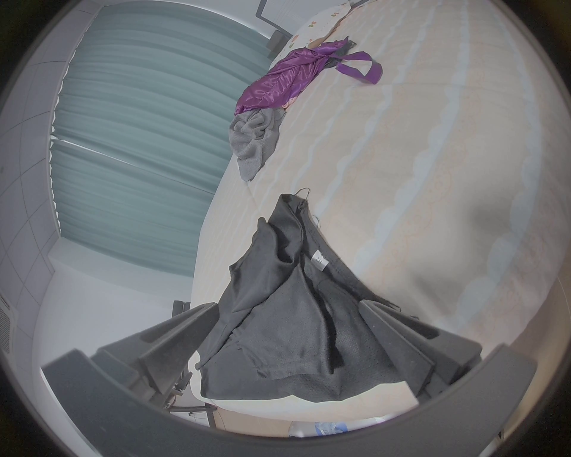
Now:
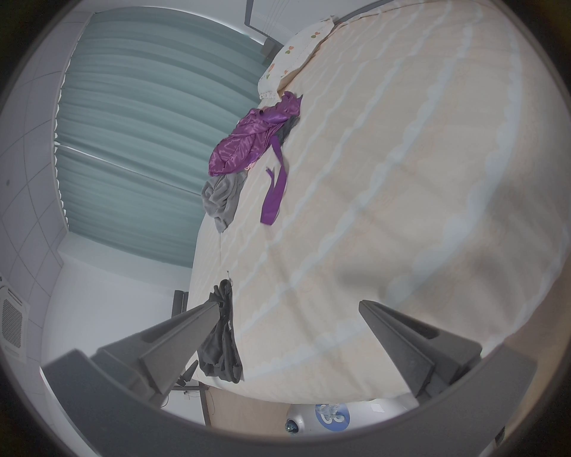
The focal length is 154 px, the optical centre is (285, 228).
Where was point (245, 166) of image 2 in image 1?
[283, 103]
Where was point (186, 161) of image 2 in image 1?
[189, 153]
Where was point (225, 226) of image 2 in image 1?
[260, 160]
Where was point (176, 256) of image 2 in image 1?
[176, 263]
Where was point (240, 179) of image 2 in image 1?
[278, 115]
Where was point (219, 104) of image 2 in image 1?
[226, 95]
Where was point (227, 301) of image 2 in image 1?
[298, 220]
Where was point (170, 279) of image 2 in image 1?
[168, 289]
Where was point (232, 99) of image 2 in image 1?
[239, 90]
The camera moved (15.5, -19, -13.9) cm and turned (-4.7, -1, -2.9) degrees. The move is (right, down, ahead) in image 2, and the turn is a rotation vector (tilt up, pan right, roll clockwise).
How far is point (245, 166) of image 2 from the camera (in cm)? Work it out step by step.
In image 1: (283, 103)
Lens distortion: too large to triangulate
Depth by eye ≈ 48.5 cm
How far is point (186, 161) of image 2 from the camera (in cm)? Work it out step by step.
In image 1: (189, 153)
Lens distortion: too large to triangulate
Depth by eye ≈ 139.8 cm
